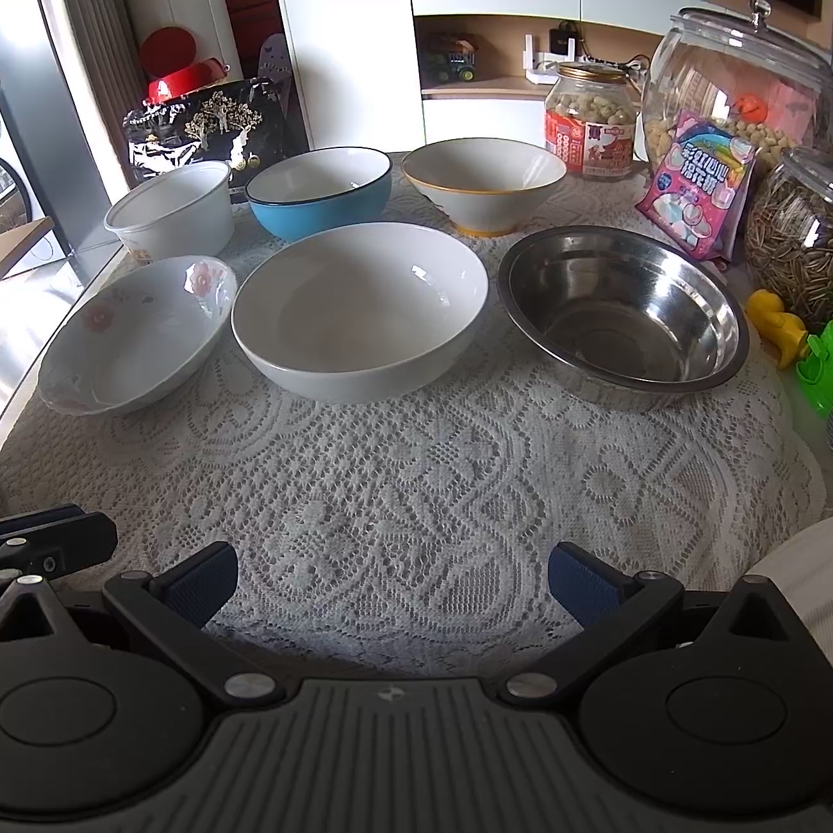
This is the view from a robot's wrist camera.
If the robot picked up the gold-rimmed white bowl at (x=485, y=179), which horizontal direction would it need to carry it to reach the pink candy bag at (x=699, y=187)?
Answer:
right
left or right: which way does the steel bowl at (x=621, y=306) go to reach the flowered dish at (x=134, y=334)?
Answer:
left
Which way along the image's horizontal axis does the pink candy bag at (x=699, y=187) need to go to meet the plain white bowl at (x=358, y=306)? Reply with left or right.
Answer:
left
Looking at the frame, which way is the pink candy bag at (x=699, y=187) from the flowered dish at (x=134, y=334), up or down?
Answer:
up
